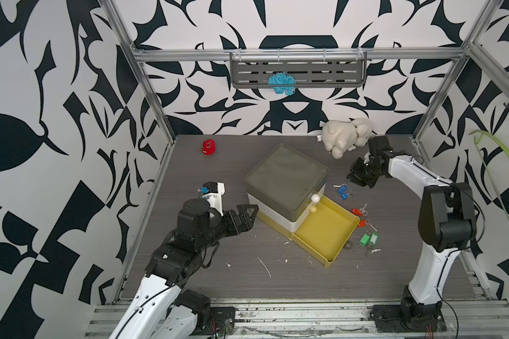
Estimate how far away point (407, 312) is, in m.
0.674
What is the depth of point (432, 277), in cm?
60.1
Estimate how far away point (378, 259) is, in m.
0.880
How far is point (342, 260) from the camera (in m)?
0.871
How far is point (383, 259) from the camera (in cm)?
87.1
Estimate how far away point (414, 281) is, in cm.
66.1
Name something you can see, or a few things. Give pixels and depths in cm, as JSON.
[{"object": "keys with blue tag", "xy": [341, 188], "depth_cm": 104.9}, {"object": "keys with green tag", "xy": [365, 237], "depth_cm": 91.4}]
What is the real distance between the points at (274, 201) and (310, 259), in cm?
25.8
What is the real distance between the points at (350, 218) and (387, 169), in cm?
27.0
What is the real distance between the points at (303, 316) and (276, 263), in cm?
17.3
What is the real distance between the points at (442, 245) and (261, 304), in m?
0.527
